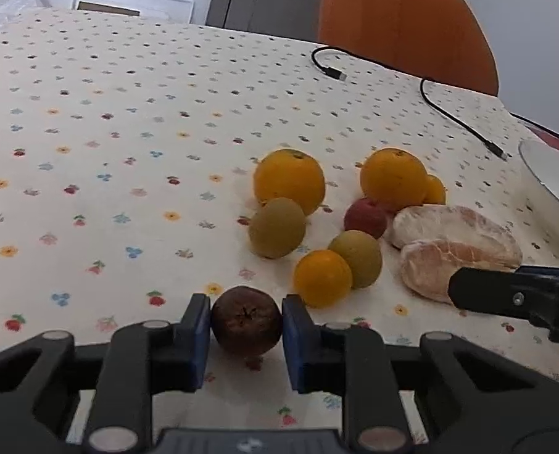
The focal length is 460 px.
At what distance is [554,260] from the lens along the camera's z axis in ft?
1.03

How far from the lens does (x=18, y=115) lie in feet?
0.84

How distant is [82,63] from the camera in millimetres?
348

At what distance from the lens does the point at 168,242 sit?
0.687 ft

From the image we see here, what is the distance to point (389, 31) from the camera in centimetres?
75.4

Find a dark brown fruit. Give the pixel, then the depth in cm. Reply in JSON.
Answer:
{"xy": [246, 328], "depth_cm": 14.4}

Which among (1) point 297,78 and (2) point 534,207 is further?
(1) point 297,78

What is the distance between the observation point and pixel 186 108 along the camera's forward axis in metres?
0.33

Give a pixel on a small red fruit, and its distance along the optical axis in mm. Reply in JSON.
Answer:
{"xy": [366, 217], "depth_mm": 250}

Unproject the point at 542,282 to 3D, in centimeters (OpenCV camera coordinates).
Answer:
(10.5, 2.4, 16.2)

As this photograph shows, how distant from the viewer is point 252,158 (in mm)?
298

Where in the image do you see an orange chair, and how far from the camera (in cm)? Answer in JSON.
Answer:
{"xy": [402, 23], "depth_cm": 77.8}

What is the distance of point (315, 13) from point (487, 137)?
1.41 m

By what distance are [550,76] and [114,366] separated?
4.721 ft

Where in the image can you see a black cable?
[453,118]

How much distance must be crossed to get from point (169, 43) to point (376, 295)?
35.8cm

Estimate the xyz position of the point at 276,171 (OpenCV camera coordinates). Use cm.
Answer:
(-0.2, -2.9, 23.6)

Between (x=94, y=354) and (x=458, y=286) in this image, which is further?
(x=458, y=286)

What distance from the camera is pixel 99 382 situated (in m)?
0.07

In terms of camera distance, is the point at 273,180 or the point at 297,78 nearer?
the point at 273,180

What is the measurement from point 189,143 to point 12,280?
6.15 inches
